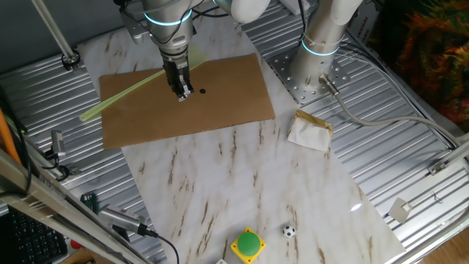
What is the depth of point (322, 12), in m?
0.958
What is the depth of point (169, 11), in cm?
66.3
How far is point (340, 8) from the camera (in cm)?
90.4
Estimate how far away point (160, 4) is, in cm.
64.7
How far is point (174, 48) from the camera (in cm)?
75.2
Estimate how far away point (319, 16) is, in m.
0.976
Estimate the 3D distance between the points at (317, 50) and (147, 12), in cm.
59.1
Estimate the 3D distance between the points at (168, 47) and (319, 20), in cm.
47.9
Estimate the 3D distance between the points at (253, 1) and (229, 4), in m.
0.045
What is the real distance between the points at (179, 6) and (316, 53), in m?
0.560
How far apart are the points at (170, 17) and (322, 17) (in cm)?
48.9
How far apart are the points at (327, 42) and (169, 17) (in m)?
0.553
